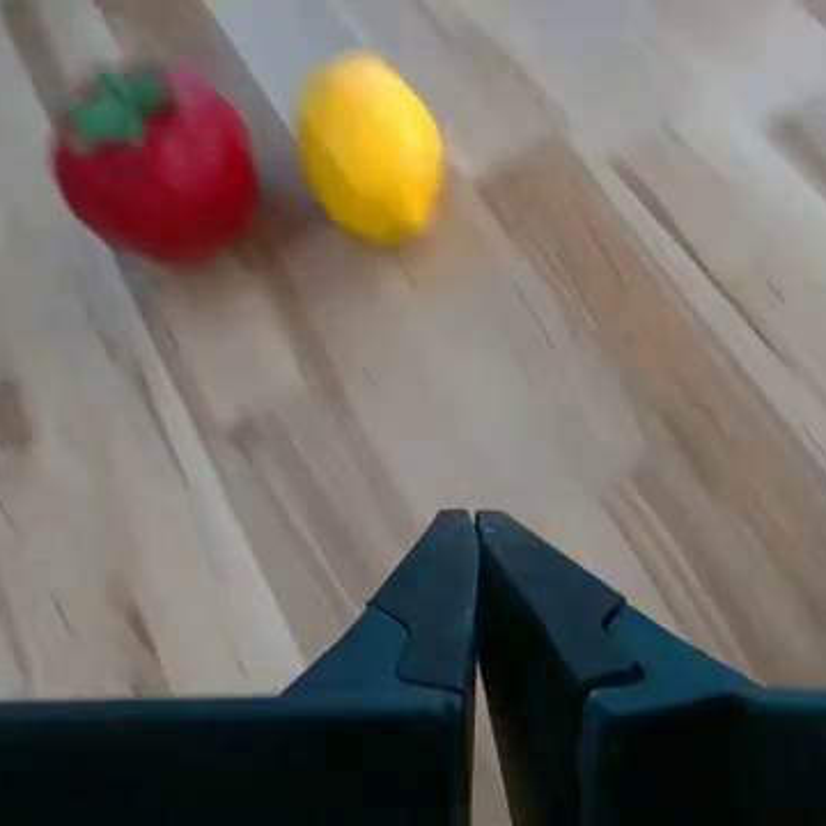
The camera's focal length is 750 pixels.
Query: After exchanging the two side halves of this picture, would the left half contain the red toy tomato located at (152, 147)?
Result: no
Query: If the red toy tomato located at (152, 147) were nudged slightly to the left from the camera's view, would the red toy tomato located at (152, 147) and the yellow fruit located at (370, 150) end up closer together or further apart?
Result: further apart
